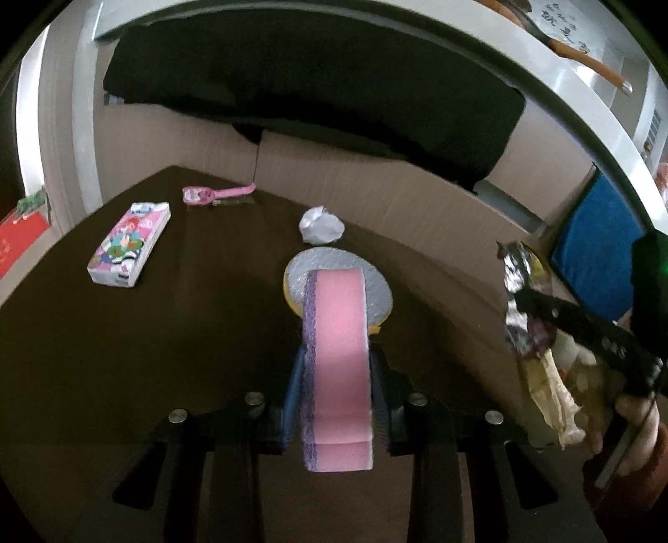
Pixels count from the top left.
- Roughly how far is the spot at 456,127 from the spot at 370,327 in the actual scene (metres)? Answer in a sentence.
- The vector from the spot at 456,127 to the spot at 370,327 has a length of 0.239m.
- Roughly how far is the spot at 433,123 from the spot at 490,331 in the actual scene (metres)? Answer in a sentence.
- The vector from the spot at 433,123 to the spot at 490,331 has a length of 0.265m.
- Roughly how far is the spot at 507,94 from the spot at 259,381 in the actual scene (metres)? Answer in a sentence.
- The vector from the spot at 507,94 to the spot at 259,381 has a length of 0.383m.
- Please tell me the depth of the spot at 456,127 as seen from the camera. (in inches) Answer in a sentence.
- Relative to the camera, the spot at 456,127 sits at a depth of 9.0in.
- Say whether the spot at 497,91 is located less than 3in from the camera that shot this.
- nope
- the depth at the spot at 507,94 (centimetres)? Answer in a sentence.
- The z-distance from the camera to the spot at 507,94 is 18.3cm.
